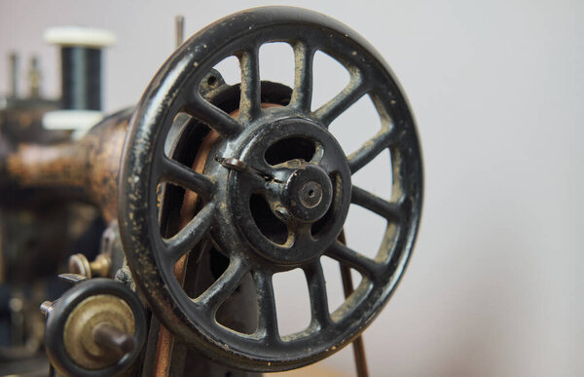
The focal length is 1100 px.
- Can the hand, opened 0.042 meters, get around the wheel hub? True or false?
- False
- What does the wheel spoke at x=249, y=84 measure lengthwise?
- 0.03 meters
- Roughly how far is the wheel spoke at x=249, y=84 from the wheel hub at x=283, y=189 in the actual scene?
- 0.04 meters
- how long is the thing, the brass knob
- 0.02 meters
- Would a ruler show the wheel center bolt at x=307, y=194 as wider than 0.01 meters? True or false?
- True
